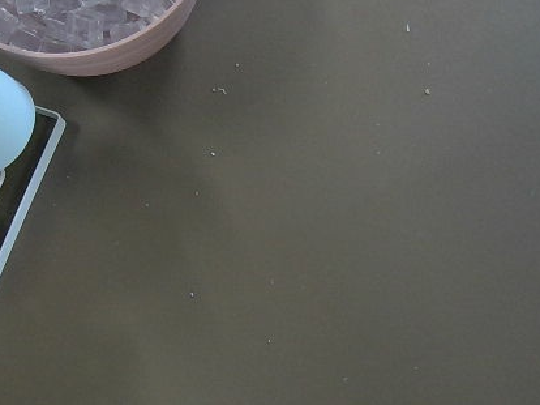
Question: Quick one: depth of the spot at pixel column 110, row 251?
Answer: 460 mm

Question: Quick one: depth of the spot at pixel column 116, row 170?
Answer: 476 mm

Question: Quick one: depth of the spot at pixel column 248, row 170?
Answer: 476 mm

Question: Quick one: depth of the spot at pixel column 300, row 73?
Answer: 497 mm

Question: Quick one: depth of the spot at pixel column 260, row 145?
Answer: 481 mm

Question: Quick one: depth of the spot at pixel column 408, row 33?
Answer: 507 mm

